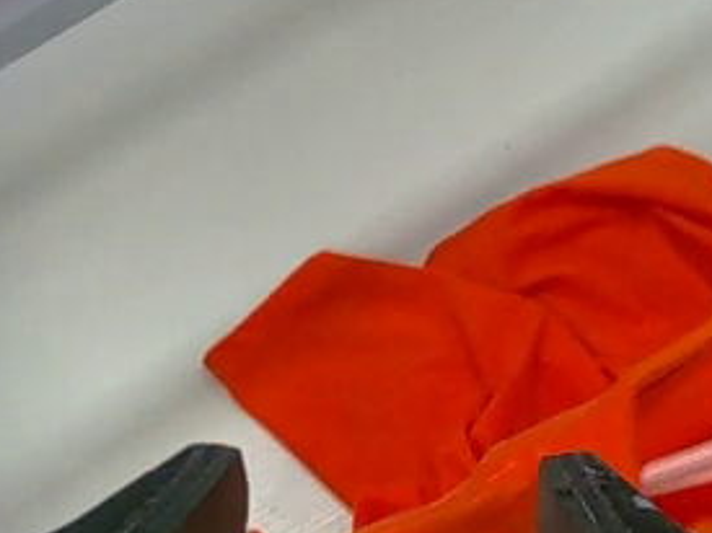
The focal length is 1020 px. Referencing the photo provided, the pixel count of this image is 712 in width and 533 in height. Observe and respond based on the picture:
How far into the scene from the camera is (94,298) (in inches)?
21.86

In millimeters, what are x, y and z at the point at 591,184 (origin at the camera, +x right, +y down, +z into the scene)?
(121, -41, 519)

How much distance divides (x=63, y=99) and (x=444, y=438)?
0.300 meters

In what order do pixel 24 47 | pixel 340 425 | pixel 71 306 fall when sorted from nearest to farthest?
pixel 340 425, pixel 71 306, pixel 24 47

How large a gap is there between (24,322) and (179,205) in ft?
0.341

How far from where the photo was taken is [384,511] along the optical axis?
483 millimetres

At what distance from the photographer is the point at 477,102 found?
571 millimetres

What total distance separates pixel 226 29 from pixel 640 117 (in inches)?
9.61

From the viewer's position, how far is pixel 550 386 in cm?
48.6

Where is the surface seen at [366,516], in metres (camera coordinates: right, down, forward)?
(0.005, 0.121, 0.483)

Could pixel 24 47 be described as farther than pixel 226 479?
Yes

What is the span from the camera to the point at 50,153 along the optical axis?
0.593 metres

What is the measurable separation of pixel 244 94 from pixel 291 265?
110 mm

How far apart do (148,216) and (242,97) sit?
87 mm

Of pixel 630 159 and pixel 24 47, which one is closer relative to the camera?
pixel 630 159

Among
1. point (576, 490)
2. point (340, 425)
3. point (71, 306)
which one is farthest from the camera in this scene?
point (71, 306)

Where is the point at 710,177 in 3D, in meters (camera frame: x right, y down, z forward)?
(0.184, -0.046, 0.518)

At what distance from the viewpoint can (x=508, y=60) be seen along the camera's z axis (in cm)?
57.9

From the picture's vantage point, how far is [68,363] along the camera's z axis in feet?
1.782

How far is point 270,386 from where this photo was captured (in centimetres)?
51.8

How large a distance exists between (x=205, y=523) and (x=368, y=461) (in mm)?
379

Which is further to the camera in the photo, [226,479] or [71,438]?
[71,438]

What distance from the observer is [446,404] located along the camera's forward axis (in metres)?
0.496
